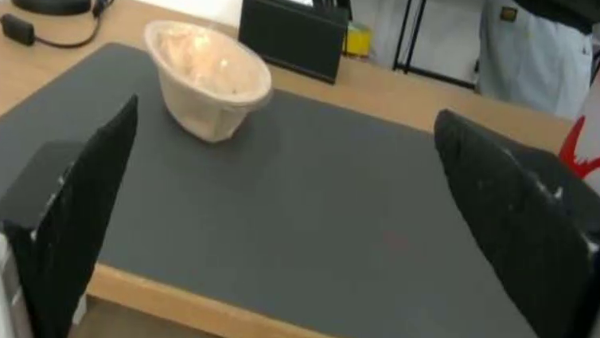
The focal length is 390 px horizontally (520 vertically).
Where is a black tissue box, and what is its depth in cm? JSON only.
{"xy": [299, 37], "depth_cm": 72.3}
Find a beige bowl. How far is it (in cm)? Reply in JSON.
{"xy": [232, 76], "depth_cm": 53.7}
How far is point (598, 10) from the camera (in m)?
1.115
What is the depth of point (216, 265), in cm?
33.2
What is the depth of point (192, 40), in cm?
57.1
